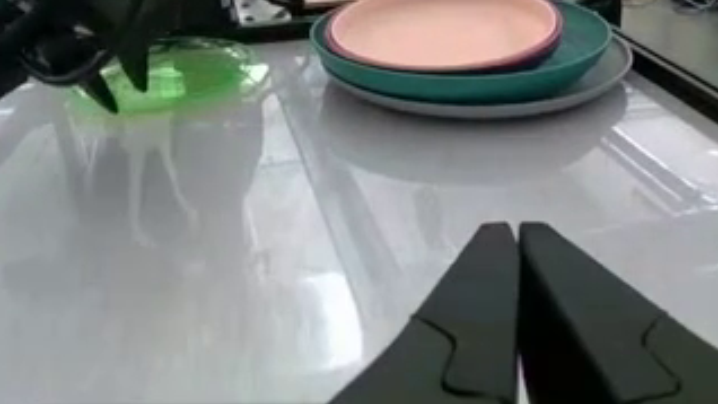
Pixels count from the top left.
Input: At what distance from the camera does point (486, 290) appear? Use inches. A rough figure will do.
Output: 3 in
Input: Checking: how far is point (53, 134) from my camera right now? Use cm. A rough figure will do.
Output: 57 cm
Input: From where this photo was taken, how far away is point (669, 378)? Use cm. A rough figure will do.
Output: 6 cm
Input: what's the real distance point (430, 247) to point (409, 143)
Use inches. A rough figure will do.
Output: 5 in
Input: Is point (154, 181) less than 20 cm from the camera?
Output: no
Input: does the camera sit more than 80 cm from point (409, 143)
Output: no
